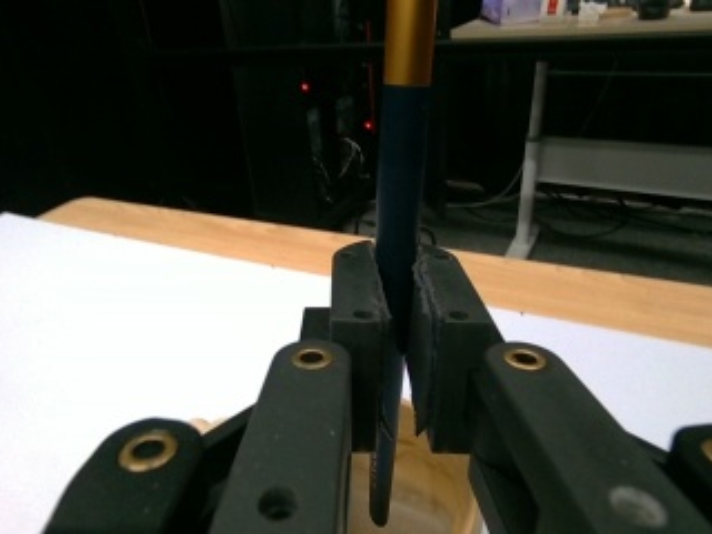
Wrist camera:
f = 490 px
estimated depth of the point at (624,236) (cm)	169
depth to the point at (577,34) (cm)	86
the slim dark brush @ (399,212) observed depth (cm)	8
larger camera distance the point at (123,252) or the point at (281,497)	point at (123,252)
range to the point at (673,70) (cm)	126
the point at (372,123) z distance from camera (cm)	201
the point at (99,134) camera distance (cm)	136
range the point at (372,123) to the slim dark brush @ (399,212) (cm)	202
